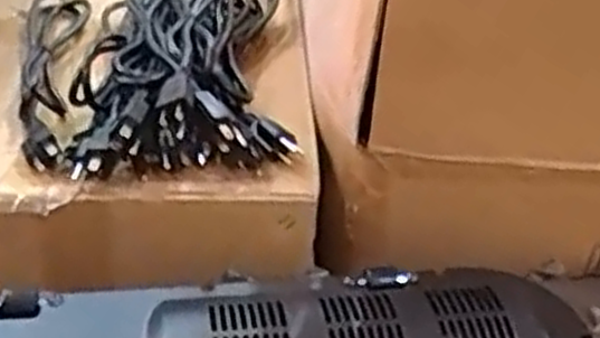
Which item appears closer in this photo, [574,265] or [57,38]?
[574,265]

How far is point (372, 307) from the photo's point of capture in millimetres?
569

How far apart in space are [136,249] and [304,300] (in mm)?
142

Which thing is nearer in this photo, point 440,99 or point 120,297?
point 120,297

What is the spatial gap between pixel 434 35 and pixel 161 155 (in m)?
0.219

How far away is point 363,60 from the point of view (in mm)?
633

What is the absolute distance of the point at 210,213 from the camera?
0.644m

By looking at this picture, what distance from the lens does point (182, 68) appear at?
68.5 cm

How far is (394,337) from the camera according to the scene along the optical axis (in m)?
0.547

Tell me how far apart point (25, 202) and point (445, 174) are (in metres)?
0.304

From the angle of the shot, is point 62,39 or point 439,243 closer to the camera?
point 439,243

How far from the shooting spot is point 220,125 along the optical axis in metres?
0.652

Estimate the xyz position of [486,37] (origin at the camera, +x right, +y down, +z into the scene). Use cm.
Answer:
(13.3, -9.3, 62.5)

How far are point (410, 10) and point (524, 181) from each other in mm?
157

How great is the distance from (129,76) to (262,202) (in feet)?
0.503

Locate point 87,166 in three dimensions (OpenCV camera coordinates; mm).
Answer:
(-148, -2, 628)

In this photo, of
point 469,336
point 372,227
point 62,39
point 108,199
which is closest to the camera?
point 469,336

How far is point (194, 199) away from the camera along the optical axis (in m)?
0.639

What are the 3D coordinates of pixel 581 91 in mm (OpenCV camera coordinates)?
(197, -54, 612)

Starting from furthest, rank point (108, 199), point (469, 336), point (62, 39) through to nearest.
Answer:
point (62, 39) > point (108, 199) > point (469, 336)

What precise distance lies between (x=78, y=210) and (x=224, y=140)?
0.373 feet

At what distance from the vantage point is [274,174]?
0.665 metres

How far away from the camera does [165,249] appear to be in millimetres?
650
